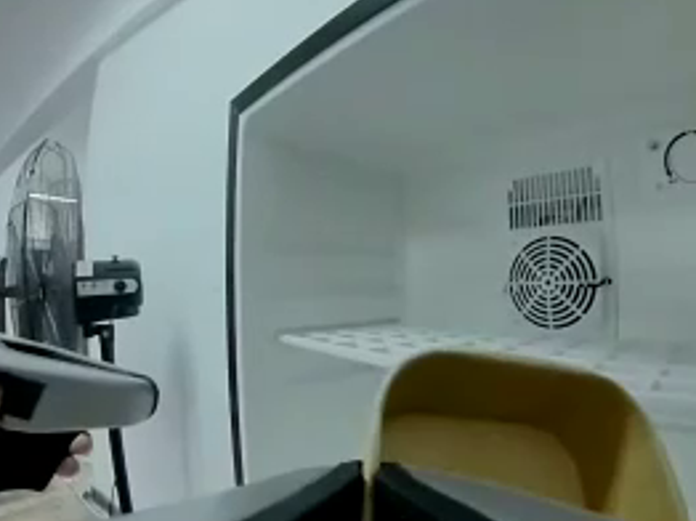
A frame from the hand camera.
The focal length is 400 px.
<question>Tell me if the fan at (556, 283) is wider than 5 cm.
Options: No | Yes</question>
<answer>Yes</answer>
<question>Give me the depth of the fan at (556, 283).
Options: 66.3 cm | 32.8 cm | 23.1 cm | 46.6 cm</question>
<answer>32.8 cm</answer>
